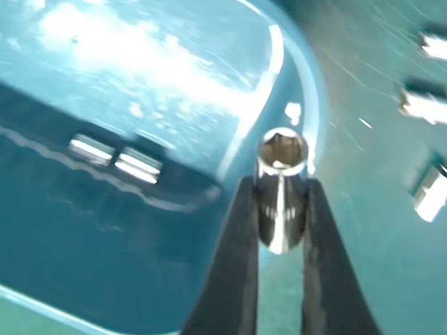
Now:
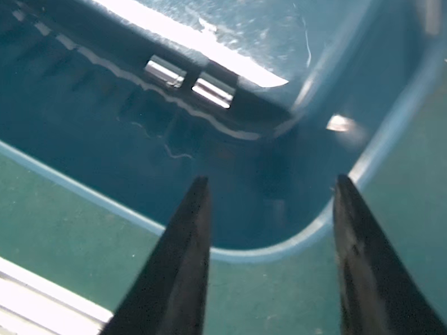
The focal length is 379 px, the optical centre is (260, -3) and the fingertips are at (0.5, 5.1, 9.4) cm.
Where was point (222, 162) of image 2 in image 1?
[151, 236]
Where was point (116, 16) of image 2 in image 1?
[42, 97]
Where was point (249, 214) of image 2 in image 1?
[170, 293]
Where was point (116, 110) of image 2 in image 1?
[46, 189]
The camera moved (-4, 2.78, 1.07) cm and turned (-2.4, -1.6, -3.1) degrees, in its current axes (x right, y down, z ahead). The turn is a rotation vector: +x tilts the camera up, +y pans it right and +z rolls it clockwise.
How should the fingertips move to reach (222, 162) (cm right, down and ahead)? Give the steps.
In image 1: (151, 236)
Lens distortion: small
With the camera's turn undone = (151, 236) rotated by (2.4, 1.6, 3.1) degrees = (153, 207)
Parallax in x = 153 - 222 = -69 px
Pixels from centre = 153 - 260 = -107 px
Depth = (focal length * move right - pixels from centre * move ahead) / parallax = (379 * (-4) - (-107) * 1.07) / (-69) = (-1516 - (-114.49)) / (-69) = -1401.51 / (-69) = 20.3 cm
Right of the camera ~ -2.0 cm
Down from the camera ~ 8.3 cm
From the fingertips = (right, down, depth) - fingertips = (-2.0, 8.3, 20.3) - (0.5, 5.1, 9.4) = (-2.5, 3.2, 10.9) cm
Would the fingertips close on that exact spot? no
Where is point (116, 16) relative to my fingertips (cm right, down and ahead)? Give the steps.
In image 1: (42, 97)
Lens distortion: small
With the camera's turn undone = (42, 97) rotated by (2.4, 1.6, 3.1) degrees = (53, 67)
Parallax in x = 53 - 116 = -63 px
Pixels from centre = 53 - 260 = -207 px
Depth = (focal length * move right - pixels from centre * move ahead) / parallax = (379 * (-4) - (-207) * 1.07) / (-63) = (-1516 - (-221.49)) / (-63) = -1294.51 / (-63) = 20.5 cm
Right of the camera ~ -7.9 cm
Down from the camera ~ 0.9 cm
From the fingertips = (right, down, depth) - fingertips = (-7.9, 0.9, 20.5) - (0.5, 5.1, 9.4) = (-8.4, -4.2, 11.1) cm
Would the fingertips close on that exact spot? no
